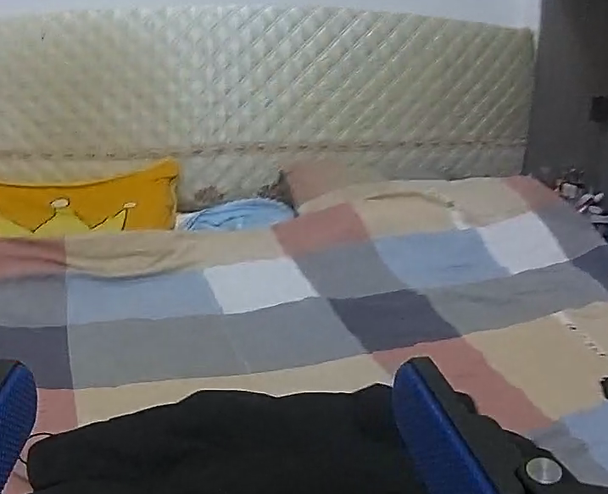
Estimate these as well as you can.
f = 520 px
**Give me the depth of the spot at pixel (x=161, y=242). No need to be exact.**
about 102cm

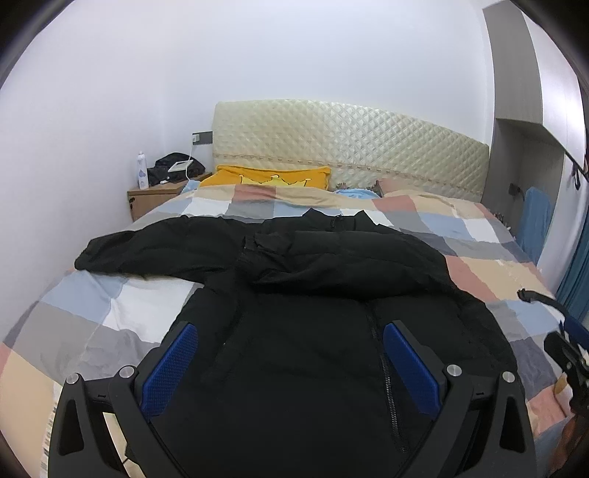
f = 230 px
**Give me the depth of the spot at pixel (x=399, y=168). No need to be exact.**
about 112cm

